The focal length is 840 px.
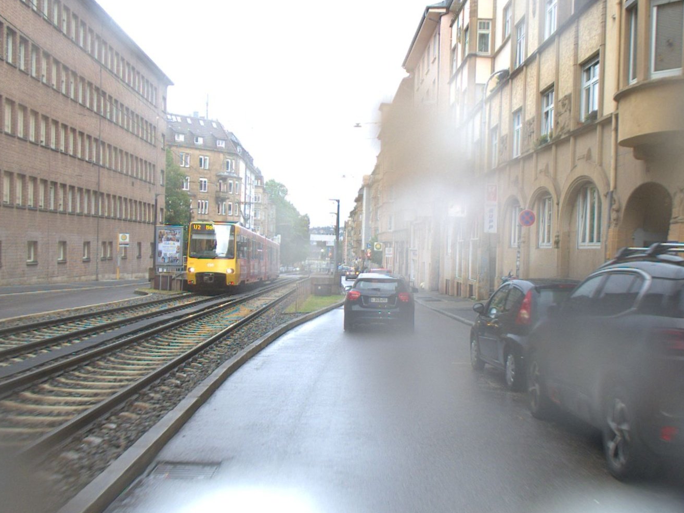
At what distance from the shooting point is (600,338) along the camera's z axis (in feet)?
23.6

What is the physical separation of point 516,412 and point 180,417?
3.72 metres

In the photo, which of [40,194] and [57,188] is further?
[57,188]

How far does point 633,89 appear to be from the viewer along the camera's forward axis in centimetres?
1692

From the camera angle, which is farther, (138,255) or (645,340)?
(138,255)

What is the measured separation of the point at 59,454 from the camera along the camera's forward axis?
6.91m

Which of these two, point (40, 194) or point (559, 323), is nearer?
point (559, 323)

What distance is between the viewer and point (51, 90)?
47.9 metres

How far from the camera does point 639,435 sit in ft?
20.0

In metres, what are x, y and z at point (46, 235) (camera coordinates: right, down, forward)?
(-16.64, -1.11, 47.52)

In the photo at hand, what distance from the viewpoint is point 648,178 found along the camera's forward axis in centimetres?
1842

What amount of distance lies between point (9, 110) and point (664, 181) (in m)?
34.4

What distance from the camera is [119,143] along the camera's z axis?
6325 centimetres

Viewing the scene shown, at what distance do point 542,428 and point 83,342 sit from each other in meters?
11.1

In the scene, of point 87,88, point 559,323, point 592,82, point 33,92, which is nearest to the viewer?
point 559,323

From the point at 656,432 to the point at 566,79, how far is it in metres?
20.8

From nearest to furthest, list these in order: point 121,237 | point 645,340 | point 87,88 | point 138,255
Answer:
point 645,340 → point 87,88 → point 121,237 → point 138,255

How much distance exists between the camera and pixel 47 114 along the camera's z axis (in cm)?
4726

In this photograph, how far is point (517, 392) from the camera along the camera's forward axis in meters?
10.9

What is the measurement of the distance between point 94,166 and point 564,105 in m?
39.4

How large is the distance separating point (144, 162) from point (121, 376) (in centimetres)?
6165

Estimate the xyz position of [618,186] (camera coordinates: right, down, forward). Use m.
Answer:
(6.71, -1.63, 20.33)

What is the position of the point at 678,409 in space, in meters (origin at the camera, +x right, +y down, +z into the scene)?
(2.35, 1.02, 5.83)
